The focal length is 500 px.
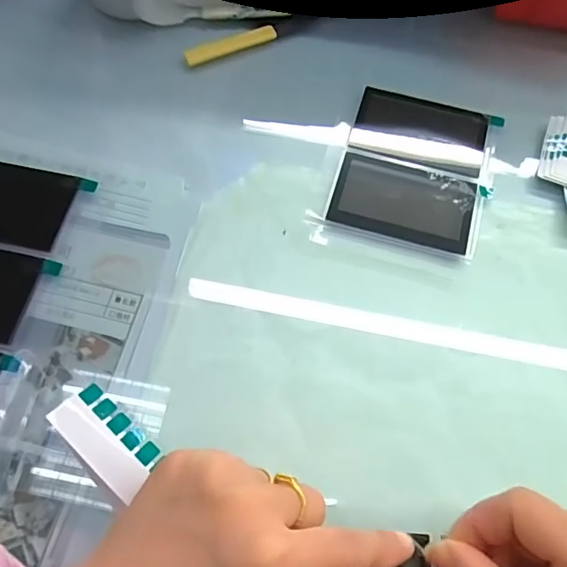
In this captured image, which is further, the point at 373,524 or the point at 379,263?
the point at 379,263

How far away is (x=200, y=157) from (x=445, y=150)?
16.1 centimetres

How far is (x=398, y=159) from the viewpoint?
12.85 inches

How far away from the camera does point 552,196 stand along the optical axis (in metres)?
0.32

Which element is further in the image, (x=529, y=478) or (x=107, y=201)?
(x=107, y=201)

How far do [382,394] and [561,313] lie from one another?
4.61 inches

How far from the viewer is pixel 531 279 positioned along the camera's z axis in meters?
0.30

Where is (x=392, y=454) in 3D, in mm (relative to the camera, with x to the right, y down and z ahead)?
(54, 86, 251)

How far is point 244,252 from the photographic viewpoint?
0.30m

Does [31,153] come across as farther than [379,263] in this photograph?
Yes

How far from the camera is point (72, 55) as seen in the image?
0.40 m

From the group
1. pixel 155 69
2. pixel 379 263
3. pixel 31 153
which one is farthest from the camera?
pixel 155 69

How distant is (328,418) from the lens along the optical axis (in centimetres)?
25.7

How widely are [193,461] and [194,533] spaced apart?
2.9 cm

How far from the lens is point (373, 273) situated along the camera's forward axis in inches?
11.63

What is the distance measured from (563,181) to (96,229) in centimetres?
29.3

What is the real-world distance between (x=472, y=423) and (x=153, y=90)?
30.4 cm

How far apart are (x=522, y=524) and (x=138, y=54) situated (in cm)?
38.1

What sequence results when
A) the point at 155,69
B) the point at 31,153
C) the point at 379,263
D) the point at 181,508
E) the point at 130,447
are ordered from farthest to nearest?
the point at 155,69, the point at 31,153, the point at 379,263, the point at 130,447, the point at 181,508

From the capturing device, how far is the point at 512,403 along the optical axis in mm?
265

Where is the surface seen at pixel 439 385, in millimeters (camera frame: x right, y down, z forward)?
(83, 54, 267)

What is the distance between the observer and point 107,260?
0.987 ft

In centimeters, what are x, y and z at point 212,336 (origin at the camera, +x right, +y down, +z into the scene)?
(-4.0, 3.0, 27.9)
